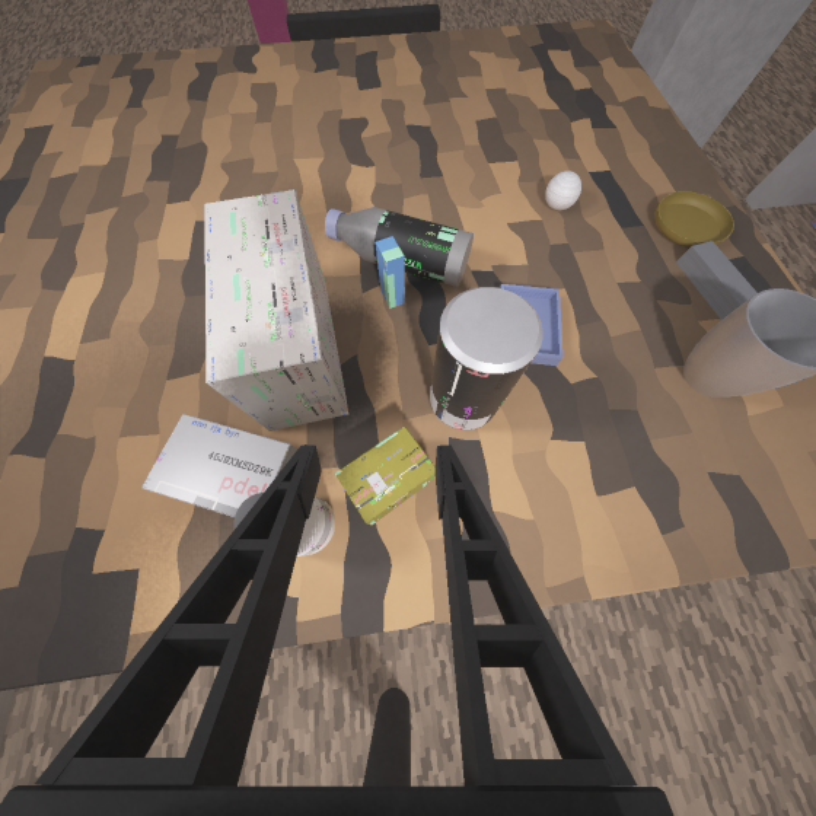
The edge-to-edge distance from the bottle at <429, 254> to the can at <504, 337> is 9.0cm.
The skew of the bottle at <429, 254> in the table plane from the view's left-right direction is 20 degrees.
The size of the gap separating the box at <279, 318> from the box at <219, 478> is 1.1cm.
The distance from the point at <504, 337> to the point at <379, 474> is 13.4cm.
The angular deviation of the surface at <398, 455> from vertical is 90 degrees.
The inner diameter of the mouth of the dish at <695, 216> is 8.3cm.
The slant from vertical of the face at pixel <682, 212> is 89 degrees.
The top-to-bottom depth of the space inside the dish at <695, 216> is 1.2cm.
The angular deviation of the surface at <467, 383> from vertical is 0 degrees.
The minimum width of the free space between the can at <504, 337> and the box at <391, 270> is 9.5cm.
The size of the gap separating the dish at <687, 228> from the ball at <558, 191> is 9.4cm.
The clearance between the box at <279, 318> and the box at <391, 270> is 5.9cm.
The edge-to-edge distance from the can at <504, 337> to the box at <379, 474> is 3.7cm.
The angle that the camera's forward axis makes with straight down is 22 degrees.
